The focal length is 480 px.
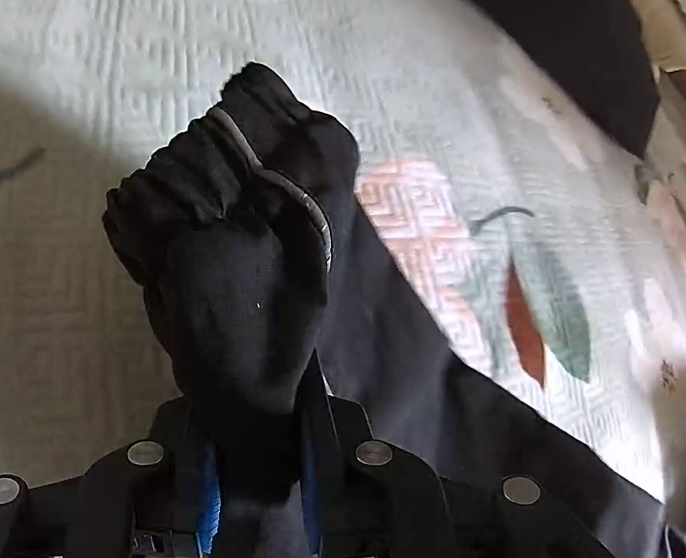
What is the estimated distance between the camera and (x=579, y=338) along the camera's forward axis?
0.254 metres

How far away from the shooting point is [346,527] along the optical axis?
67 mm

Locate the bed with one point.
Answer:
(28, 34)

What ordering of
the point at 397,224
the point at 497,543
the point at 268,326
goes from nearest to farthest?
the point at 497,543 < the point at 268,326 < the point at 397,224

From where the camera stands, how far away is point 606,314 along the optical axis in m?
0.280

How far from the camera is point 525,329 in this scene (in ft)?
0.759

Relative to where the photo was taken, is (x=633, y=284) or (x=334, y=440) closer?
(x=334, y=440)

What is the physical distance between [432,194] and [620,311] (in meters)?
0.179

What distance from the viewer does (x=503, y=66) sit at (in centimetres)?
33.8

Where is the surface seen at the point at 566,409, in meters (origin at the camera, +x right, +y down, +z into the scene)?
(0.123, 0.072, 0.230)

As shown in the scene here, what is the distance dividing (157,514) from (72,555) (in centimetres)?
1.8

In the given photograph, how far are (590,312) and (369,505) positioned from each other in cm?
25.0

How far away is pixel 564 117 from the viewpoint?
36.0 cm

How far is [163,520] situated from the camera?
0.063 meters

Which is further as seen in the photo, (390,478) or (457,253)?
(457,253)

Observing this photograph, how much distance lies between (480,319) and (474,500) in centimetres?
15.1

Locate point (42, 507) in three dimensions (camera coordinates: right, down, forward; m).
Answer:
(-0.046, 0.039, 0.059)

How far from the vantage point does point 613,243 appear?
32.0 centimetres
